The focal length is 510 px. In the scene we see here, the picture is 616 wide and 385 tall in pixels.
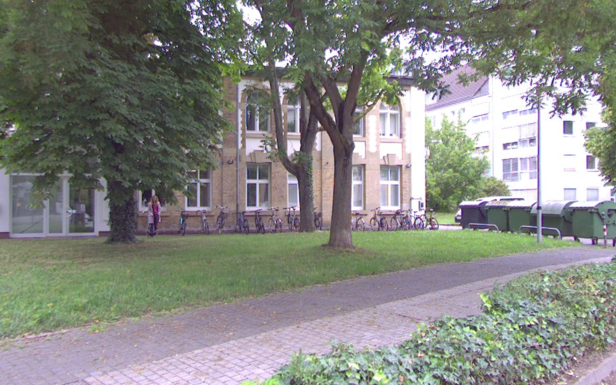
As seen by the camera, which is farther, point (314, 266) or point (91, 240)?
point (91, 240)

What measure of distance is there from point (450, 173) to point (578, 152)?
16.5 meters

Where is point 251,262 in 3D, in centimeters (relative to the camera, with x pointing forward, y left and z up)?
(1013, 115, -136)

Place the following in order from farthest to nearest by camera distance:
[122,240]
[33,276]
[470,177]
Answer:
[470,177]
[122,240]
[33,276]

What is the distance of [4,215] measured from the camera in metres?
19.1

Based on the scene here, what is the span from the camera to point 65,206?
1993 centimetres

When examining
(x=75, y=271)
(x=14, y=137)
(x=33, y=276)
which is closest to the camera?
(x=33, y=276)

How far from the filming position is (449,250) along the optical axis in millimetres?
13302

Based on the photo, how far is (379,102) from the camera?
26623mm

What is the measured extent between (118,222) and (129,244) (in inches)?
37.3

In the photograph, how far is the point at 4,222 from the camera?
751 inches

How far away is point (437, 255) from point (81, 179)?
759 centimetres

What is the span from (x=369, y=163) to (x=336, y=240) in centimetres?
1472

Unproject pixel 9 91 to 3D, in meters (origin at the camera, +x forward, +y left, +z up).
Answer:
(9.15, 5.60, 1.82)

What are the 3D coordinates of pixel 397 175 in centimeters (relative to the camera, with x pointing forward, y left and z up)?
(2765, -475, 88)

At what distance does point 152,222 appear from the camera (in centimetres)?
1966

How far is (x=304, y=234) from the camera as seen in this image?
17.8 metres

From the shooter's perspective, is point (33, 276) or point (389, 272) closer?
point (33, 276)

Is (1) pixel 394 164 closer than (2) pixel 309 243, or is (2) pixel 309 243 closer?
(2) pixel 309 243

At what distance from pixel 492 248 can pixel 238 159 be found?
13.5 meters

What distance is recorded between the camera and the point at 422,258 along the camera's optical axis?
428 inches

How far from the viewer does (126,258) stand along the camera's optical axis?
11.2m

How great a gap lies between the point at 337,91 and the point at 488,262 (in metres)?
4.88
